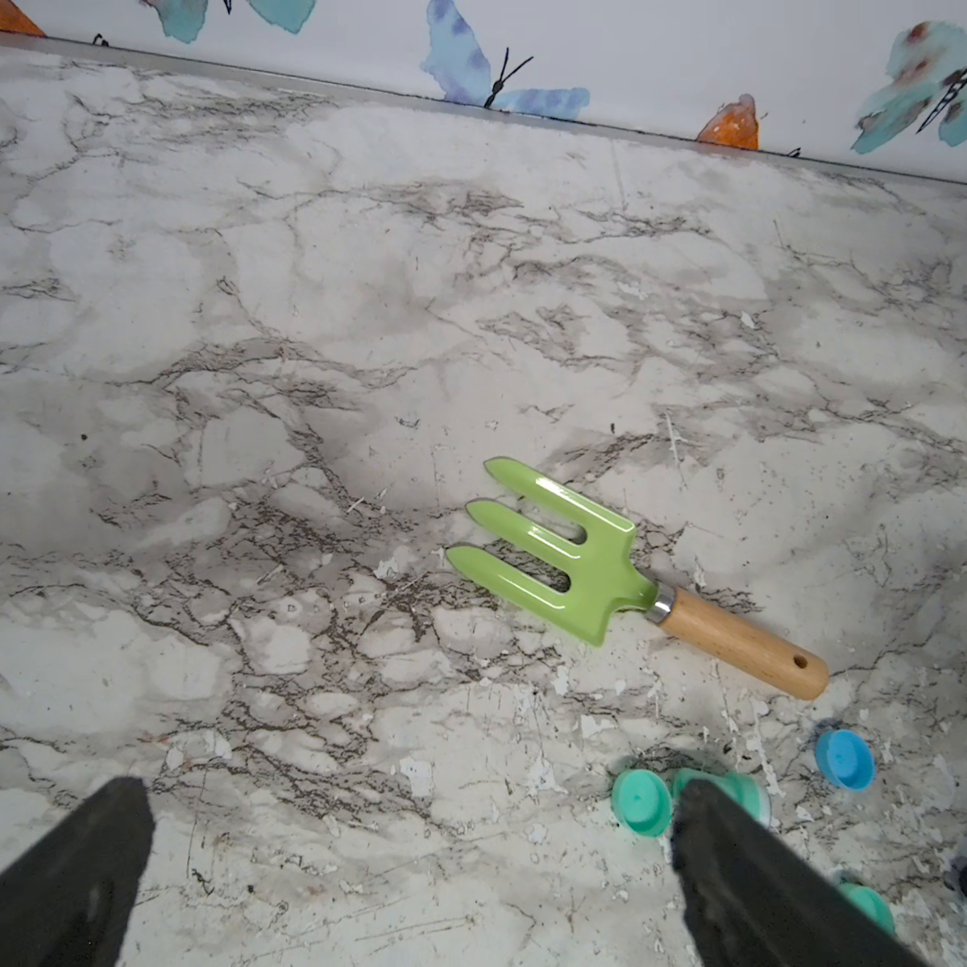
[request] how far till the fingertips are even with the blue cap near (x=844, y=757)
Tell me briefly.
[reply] 12.8 centimetres ahead.
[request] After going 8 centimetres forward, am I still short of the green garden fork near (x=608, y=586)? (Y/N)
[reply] Y
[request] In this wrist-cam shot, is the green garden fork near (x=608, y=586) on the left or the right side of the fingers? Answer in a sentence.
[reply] For the green garden fork near (x=608, y=586), it's right.
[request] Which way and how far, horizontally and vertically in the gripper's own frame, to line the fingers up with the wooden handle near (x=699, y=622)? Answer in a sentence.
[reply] In the gripper's frame, pointing the fingers straight at the wooden handle near (x=699, y=622) calls for a shift of 14.5 centimetres to the right and 8.5 centimetres down.
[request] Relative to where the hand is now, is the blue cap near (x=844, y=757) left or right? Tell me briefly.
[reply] Right!
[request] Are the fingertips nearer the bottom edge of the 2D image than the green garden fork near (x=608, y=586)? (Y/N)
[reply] Y.
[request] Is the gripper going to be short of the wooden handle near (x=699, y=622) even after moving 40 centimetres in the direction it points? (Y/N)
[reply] N
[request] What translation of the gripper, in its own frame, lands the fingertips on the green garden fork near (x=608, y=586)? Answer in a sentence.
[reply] Move the gripper 10.7 centimetres to the right, 8.0 centimetres down and 16.9 centimetres forward.
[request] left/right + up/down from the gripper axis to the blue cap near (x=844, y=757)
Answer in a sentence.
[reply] Aligning the claw with the blue cap near (x=844, y=757) in the tool frame takes 22.6 centimetres to the right and 15.1 centimetres down.
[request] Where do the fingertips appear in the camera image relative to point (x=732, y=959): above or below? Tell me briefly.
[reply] The fingertips appear above point (x=732, y=959) in the camera image.
